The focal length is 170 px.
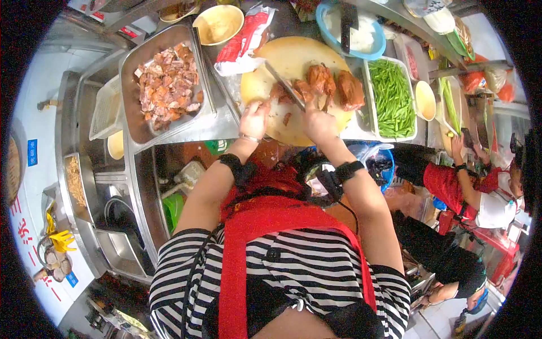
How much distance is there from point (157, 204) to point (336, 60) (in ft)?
3.194

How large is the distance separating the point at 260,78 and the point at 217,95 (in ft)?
0.489

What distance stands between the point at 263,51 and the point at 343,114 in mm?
335

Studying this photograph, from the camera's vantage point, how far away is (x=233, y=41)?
0.390 m

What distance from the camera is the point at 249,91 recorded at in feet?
1.512

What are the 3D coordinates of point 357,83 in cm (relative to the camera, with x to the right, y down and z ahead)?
(25.4, -26.5, 42.6)

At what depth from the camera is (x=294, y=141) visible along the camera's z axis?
50.5 centimetres

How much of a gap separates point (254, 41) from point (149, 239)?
77.2 centimetres

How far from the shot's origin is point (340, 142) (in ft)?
1.182

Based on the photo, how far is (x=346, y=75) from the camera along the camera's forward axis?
0.422 metres

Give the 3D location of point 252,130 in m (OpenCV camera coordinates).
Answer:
(-0.049, -0.105, 0.426)

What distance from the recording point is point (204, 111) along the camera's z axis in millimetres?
343

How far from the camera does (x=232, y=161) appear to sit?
384 millimetres

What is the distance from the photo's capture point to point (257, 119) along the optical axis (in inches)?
16.54

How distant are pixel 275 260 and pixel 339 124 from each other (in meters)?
0.497

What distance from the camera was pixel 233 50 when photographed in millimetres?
404

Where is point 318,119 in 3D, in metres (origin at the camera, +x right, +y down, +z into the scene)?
(0.105, -0.119, 0.370)
